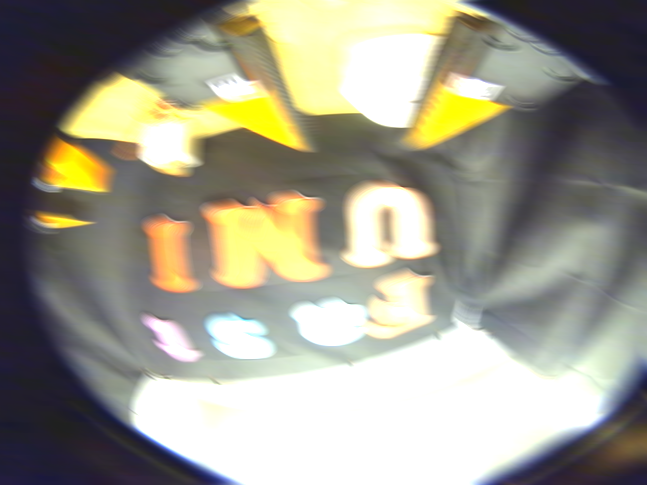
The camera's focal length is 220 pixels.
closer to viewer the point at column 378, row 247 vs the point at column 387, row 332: The point at column 378, row 247
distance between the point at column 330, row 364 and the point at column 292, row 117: 63 centimetres
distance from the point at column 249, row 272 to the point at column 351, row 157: 32 centimetres
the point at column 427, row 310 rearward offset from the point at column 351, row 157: 17 centimetres
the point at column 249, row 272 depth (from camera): 39 centimetres
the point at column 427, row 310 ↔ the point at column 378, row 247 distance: 31 centimetres
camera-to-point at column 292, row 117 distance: 10 centimetres
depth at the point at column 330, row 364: 52 centimetres
